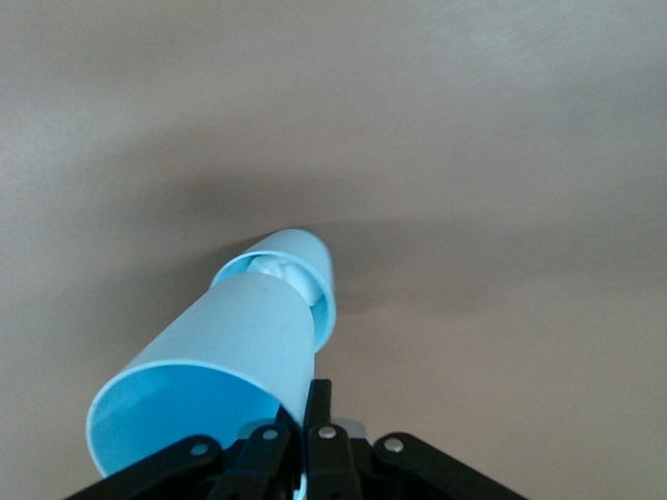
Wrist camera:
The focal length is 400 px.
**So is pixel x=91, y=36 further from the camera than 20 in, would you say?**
No.

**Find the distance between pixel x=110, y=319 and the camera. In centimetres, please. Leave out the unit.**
33.9

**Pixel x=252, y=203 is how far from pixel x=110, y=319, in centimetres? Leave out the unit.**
16.5

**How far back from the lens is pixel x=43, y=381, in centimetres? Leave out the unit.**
36.8

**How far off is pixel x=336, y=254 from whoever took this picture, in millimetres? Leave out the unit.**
307

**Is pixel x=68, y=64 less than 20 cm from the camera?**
No.

